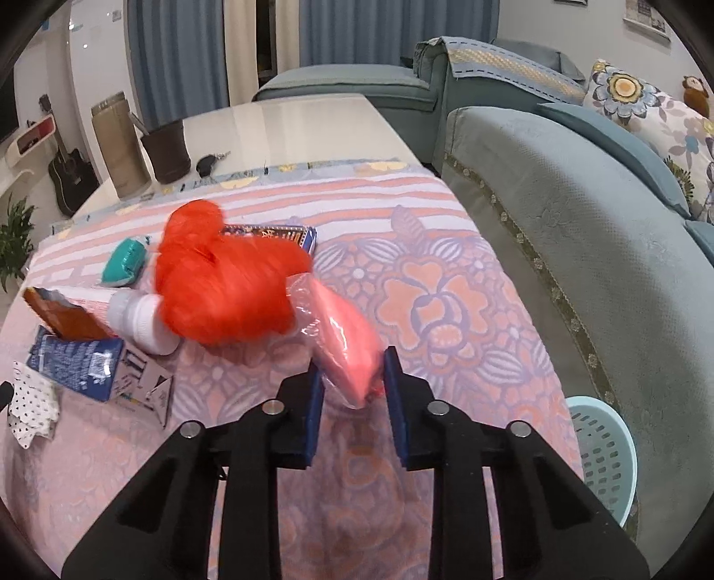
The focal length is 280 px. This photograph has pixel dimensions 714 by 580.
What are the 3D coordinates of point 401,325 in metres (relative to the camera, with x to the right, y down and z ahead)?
(0.029, 0.022, 0.174)

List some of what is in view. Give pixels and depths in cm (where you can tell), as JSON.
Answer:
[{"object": "pink plastic packet", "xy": [346, 346], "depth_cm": 10.6}, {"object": "light blue basket", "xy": [603, 464]}]

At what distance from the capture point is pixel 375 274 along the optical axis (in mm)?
201

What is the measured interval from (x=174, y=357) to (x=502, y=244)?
0.727m

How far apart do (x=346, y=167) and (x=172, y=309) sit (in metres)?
0.279

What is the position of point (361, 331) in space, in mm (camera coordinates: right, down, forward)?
(2, 17, 114)

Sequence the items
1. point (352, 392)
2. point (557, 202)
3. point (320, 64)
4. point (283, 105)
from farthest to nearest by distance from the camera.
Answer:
point (320, 64) > point (283, 105) > point (557, 202) > point (352, 392)

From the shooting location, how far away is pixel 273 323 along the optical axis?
0.129 metres

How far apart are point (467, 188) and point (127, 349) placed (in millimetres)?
913

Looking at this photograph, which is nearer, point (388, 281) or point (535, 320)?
point (388, 281)

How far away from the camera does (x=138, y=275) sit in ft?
0.666

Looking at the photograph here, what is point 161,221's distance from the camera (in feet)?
0.854

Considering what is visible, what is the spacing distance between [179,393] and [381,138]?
0.462 m

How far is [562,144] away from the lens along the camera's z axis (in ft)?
1.514

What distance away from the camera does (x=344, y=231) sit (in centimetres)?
23.3

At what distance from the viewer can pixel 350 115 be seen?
1.782ft

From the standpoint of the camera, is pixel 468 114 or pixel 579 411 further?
pixel 468 114

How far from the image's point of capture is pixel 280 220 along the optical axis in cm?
24.7
